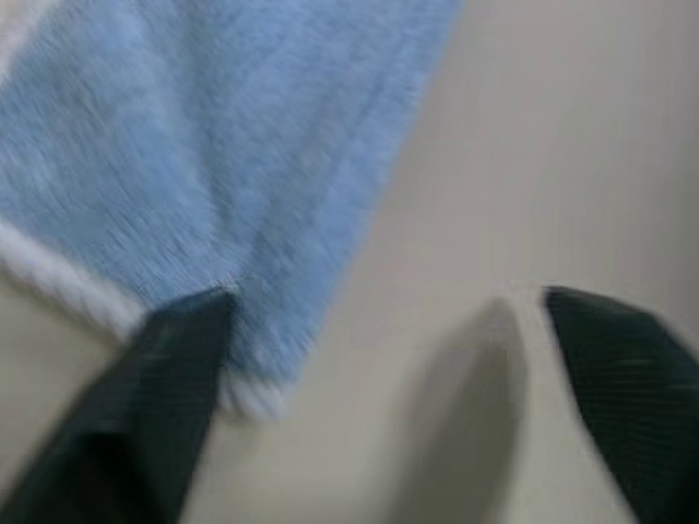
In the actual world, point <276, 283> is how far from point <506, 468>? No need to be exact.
about 0.07 m
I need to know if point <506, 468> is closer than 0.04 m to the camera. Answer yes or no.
no
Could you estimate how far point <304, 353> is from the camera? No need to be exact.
about 0.09 m
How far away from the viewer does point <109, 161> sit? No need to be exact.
about 0.10 m
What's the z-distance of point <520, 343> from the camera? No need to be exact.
about 0.10 m
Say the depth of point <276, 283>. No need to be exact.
about 0.09 m
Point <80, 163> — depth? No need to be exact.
about 0.10 m
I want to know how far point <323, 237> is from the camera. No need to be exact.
about 0.10 m
